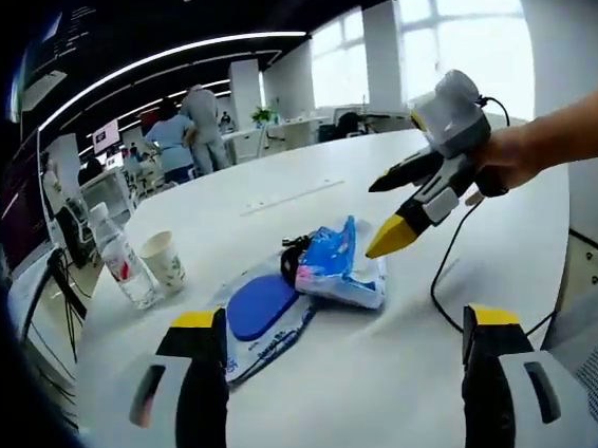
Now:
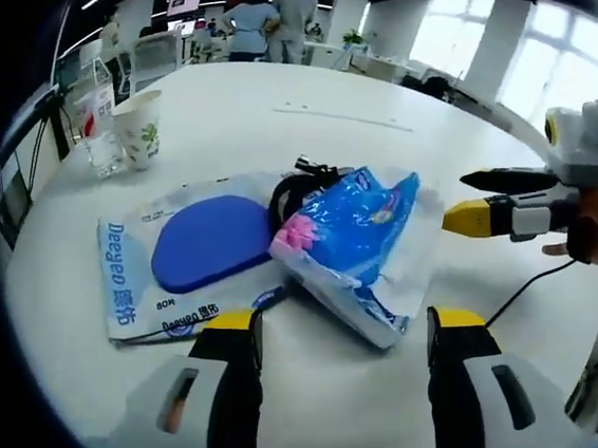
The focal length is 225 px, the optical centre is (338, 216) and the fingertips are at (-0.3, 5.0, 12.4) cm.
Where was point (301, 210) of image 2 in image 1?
[300, 264]
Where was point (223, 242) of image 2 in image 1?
[268, 300]
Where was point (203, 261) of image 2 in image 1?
[263, 314]
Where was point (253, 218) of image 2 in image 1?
[276, 281]
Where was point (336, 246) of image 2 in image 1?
[326, 271]
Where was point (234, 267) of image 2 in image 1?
[282, 309]
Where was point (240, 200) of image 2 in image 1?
[263, 277]
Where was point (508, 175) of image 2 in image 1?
[403, 169]
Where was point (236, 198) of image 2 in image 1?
[260, 277]
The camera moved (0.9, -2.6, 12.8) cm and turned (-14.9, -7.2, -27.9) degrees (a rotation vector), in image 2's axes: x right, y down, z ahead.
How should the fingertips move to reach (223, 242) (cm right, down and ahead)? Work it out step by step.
Match in image 1: (268, 300)
Lens distortion: large, but it has little effect on this depth
With the camera's turn undone = (268, 300) rotated by (14.9, 7.2, 27.9) degrees = (284, 206)
Shift in x = 284 - 223 = 61 px
Pixels from centre = 284 - 338 = -54 px
Depth = (focal length * move right - pixels from centre * move ahead) / shift = (225 * 0.9 - (-54) * 12.8) / 61 = (202.5 - (-691.2)) / 61 = 893.7 / 61 = 14.7 cm
Right of the camera ~ -8.4 cm
Down from the camera ~ 1.9 cm
From the fingertips = (right, down, depth) - fingertips = (-8.4, 1.9, 14.7) - (-0.3, 5.0, 12.4) = (-8.1, -3.1, 2.3) cm
Between the fingers? no
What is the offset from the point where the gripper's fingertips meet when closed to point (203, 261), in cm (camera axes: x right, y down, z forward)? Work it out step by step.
Match in image 1: (263, 314)
Lens distortion: large, but it has little effect on this depth
With the camera's turn undone = (263, 314) rotated by (14.9, 7.2, 27.9) degrees = (275, 215)
Shift in x = 275 - 203 = 72 px
Pixels from centre = 275 - 338 = -63 px
Depth = (focal length * move right - pixels from centre * move ahead) / shift = (225 * 0.9 - (-63) * 12.8) / 72 = (202.5 - (-806.4)) / 72 = 1008.9 / 72 = 14.0 cm
Right of the camera ~ -9.8 cm
Down from the camera ~ 3.3 cm
From the fingertips = (right, down, depth) - fingertips = (-9.8, 3.3, 14.0) - (-0.3, 5.0, 12.4) = (-9.5, -1.7, 1.6) cm
Between the fingers? no
